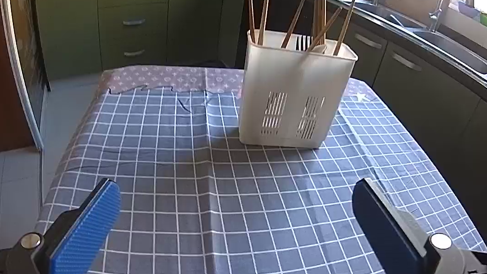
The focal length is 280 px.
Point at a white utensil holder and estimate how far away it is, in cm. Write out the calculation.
Pixel: (292, 91)
Opposite edges: (242, 85), (341, 98)
Apparent span = sqrt((341 - 242)^2 + (98 - 85)^2) = 100 px
Actual span ≈ 13.7 cm
Depth = focal length * actual span / apparent span = 280 * 13.7 / 100 = 38.4 cm
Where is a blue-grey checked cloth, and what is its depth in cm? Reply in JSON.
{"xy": [236, 264], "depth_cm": 25.7}
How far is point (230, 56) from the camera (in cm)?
200.0
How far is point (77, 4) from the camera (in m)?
1.440
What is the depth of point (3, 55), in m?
0.902
